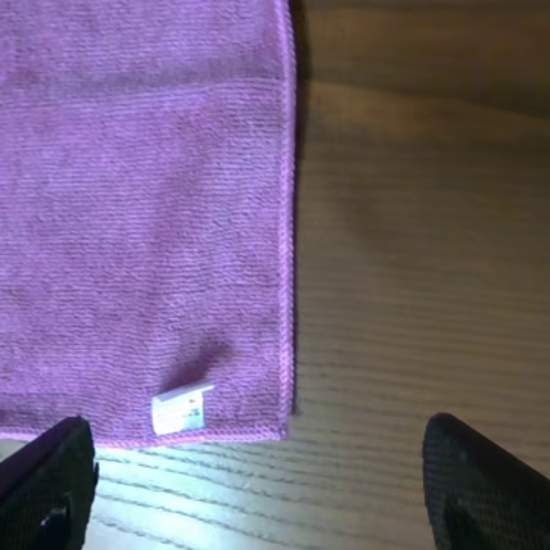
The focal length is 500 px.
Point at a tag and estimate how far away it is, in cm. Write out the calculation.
Location: (176, 405)
Edges: (151, 414), (202, 406)
Size in pixels = √((202 - 151)² + (414 - 406)²) = 52 px
Actual size ≈ 2.1 cm
Distance from the camera = focal length × actual size / size in pixels = 500 × 2.1 / 52 = 20.2 cm
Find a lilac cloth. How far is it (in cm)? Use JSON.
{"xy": [31, 147], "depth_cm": 19.7}
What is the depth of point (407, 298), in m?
0.186
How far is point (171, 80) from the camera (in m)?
0.187
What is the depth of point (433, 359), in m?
0.187
